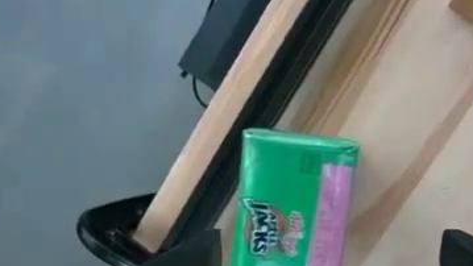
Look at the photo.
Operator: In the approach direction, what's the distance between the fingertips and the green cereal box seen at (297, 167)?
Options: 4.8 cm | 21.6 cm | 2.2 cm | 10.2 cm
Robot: 4.8 cm
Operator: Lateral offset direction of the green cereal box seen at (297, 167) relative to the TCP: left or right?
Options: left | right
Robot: left
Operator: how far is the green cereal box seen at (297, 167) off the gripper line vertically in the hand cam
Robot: Up by 0.6 cm.
